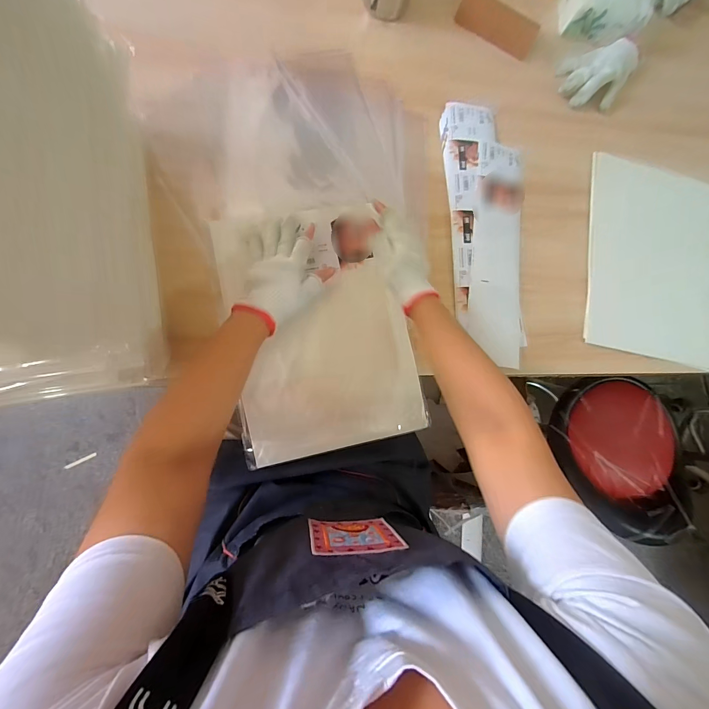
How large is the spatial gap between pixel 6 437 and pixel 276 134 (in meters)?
1.369

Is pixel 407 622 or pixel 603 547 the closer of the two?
pixel 407 622

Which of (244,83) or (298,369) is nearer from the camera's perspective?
(298,369)

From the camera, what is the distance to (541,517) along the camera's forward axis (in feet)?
0.850

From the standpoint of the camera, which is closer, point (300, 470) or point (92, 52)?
point (92, 52)

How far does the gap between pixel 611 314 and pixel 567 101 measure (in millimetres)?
508

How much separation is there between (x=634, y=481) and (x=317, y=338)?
87.5cm

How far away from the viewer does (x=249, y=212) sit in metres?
0.515

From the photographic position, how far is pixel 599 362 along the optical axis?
0.568 meters

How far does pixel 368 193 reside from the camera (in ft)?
1.765

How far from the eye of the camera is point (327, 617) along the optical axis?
8.80 inches

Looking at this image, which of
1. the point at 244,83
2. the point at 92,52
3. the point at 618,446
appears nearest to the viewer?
the point at 92,52

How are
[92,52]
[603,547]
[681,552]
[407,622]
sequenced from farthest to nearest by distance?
[681,552] → [92,52] → [603,547] → [407,622]

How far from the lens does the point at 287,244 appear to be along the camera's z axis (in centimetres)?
47.7

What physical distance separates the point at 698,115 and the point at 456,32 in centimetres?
66.4

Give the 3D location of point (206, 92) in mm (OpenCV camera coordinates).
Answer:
(-235, -415, 523)

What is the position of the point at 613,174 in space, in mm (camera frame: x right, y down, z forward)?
(642, -446, 819)

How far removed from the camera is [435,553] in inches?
10.66

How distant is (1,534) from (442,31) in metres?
1.842

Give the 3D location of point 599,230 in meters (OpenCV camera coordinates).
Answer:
(0.648, -0.328, 0.872)

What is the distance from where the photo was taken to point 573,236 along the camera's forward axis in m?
0.590

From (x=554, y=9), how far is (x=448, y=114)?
34.1cm

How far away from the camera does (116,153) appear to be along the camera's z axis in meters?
0.363
